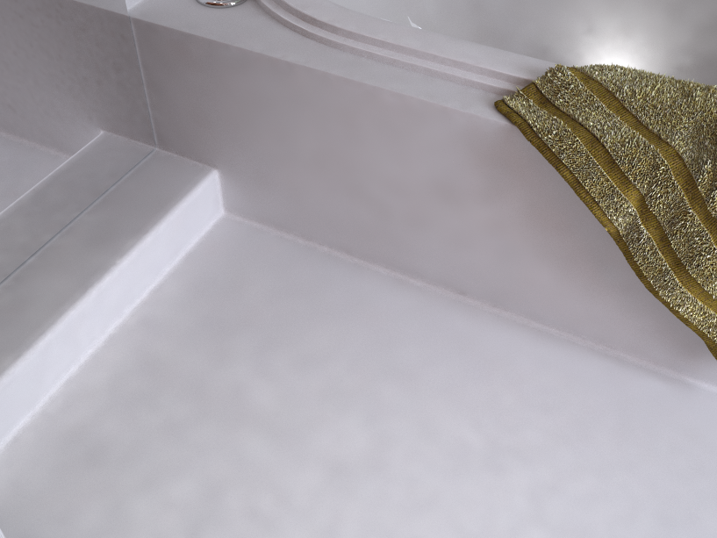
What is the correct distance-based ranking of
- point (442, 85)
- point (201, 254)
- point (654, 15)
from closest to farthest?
point (442, 85)
point (201, 254)
point (654, 15)

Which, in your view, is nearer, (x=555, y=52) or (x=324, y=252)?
(x=324, y=252)

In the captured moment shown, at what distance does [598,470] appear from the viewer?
4.47ft

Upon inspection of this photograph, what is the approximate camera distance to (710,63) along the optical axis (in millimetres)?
1927

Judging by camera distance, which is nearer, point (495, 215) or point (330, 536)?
point (330, 536)

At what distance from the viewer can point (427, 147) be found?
143 cm

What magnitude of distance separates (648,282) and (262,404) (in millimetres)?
721

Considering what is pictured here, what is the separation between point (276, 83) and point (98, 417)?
703 millimetres

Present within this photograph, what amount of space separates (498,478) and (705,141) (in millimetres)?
658

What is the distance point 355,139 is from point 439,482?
25.7 inches

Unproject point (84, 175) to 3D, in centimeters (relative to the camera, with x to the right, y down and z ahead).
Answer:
(-56, -19, 159)

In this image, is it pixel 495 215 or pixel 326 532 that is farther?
pixel 495 215

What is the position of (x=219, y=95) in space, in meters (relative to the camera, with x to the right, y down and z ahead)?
(-0.28, -0.35, 1.58)

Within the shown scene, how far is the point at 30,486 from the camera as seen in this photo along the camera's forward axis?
1.33 m

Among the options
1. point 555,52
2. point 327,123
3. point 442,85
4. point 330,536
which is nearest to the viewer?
point 330,536

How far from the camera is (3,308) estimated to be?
4.72 ft

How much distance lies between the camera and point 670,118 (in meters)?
1.26

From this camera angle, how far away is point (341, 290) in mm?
1658

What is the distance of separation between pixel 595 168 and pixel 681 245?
189mm

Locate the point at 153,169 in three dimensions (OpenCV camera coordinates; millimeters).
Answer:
(-455, -220, 1733)

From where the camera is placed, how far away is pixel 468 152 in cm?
139

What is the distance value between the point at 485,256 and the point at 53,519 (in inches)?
35.6

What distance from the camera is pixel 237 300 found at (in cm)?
163
